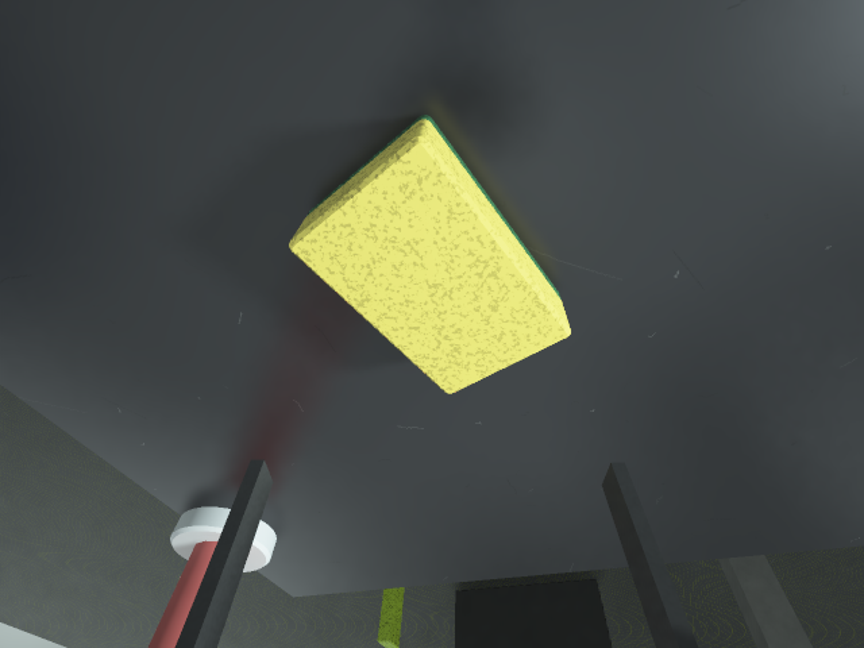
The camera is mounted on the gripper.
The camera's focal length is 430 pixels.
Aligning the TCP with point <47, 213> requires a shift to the left.
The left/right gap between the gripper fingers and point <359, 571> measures 8 cm left.
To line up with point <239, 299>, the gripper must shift left.
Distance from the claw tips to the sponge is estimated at 10 cm.
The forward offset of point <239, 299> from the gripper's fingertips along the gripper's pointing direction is 14 cm.
